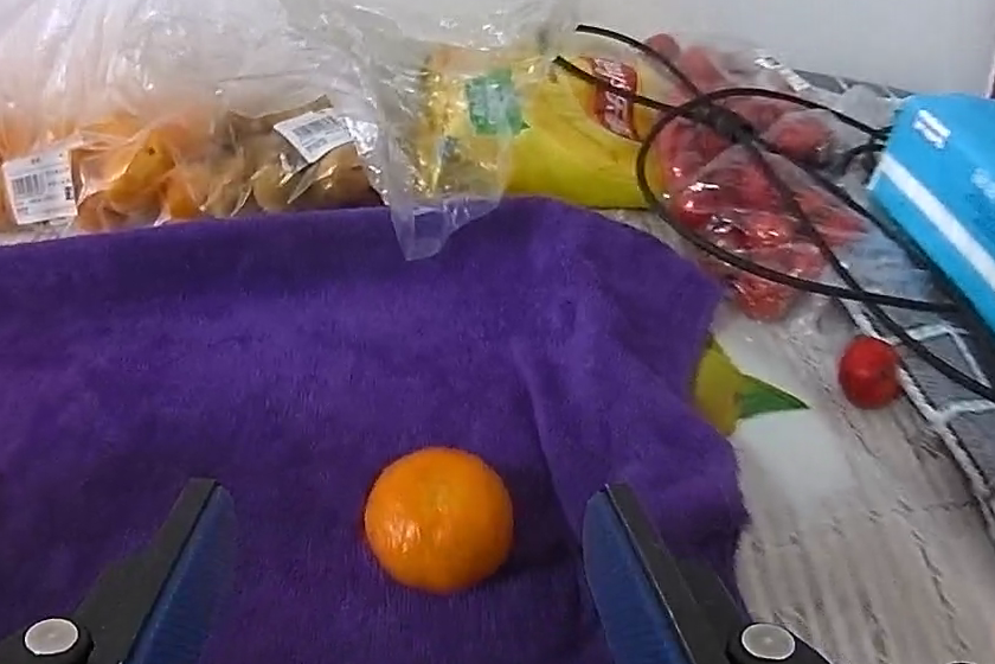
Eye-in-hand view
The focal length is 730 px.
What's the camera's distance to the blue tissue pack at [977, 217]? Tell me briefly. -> The blue tissue pack at [977, 217] sits 0.23 metres from the camera.
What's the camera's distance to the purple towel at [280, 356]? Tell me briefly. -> The purple towel at [280, 356] sits 0.28 metres from the camera.
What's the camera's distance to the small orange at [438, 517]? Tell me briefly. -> The small orange at [438, 517] sits 0.19 metres from the camera.
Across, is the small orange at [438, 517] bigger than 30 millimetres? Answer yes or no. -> yes
